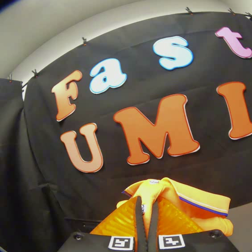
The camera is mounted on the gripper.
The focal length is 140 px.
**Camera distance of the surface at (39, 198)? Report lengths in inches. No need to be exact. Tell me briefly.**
Somewhere near 30 inches.

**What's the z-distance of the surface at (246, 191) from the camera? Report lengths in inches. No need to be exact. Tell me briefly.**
Somewhere near 20 inches.

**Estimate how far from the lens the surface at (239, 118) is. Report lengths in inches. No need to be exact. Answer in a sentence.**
The camera is 21 inches from the surface at (239, 118).

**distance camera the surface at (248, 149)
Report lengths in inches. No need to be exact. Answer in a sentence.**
Its depth is about 20 inches.

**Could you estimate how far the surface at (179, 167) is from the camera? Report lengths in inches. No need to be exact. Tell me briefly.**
Roughly 26 inches.

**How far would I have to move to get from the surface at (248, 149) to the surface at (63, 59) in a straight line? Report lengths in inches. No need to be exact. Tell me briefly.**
55 inches or so.

